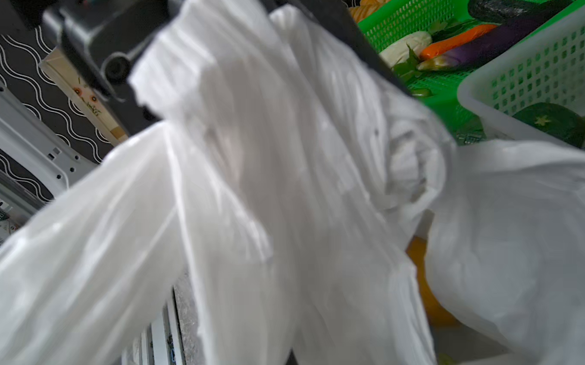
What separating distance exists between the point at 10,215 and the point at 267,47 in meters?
0.933

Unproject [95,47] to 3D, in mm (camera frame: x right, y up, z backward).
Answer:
(-50, 32, -68)

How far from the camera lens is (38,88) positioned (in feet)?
1.807

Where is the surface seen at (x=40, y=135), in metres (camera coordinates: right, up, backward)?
(-0.323, 0.056, -0.334)

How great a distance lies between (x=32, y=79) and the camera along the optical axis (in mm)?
539

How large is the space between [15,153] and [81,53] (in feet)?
1.272

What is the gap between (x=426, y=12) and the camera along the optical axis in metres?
0.577

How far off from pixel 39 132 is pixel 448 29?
677mm

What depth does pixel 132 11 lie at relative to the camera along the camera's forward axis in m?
0.071

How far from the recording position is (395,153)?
0.070m

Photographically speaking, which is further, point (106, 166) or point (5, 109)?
point (5, 109)

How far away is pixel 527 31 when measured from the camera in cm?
45.8

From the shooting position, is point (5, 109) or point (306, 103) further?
point (5, 109)

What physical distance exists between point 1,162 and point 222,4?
82.1 centimetres

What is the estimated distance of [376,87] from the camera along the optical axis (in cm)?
6.9

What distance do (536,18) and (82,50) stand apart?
23.02 inches

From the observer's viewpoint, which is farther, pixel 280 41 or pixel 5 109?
pixel 5 109

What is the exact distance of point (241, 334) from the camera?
61 millimetres

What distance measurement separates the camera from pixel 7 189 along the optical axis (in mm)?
582

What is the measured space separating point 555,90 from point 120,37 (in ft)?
1.514

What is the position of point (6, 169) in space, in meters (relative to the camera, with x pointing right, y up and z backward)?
(-0.656, 0.028, -0.587)
